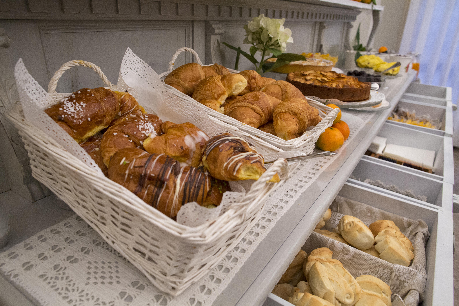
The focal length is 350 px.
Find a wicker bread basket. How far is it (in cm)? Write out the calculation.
Pixel: (121, 206)
Endpoints: (9, 119), (222, 256)
Span in the image = √((222 − 9)² + (256 − 119)²) = 253 px
Physical span ≈ 33.1 cm
Depth = focal length × physical span ÷ span in the image = 350 × 33.1 ÷ 253 = 45.8 cm
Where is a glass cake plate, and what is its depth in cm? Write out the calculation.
Pixel: (364, 103)
Endpoints: (306, 97), (385, 98)
Span in the image = √((385 − 306)² + (98 − 97)²) = 79 px
Physical span ≈ 23.9 cm
Depth = focal length × physical span ÷ span in the image = 350 × 23.9 ÷ 79 = 105.9 cm
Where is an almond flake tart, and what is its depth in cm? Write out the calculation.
Pixel: (330, 86)
Endpoints: (286, 78), (369, 92)
Span in the image = √((369 − 286)² + (92 − 78)²) = 84 px
Physical span ≈ 25.7 cm
Depth = focal length × physical span ÷ span in the image = 350 × 25.7 ÷ 84 = 107.1 cm
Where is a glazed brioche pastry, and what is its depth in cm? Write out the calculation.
Pixel: (159, 180)
Endpoints: (110, 162), (206, 195)
Span in the image = √((206 − 110)² + (195 − 162)²) = 102 px
Physical span ≈ 13.2 cm
Depth = focal length × physical span ÷ span in the image = 350 × 13.2 ÷ 102 = 45.3 cm
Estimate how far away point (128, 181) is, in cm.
45.2
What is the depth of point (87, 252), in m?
0.517
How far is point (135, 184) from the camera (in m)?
0.451
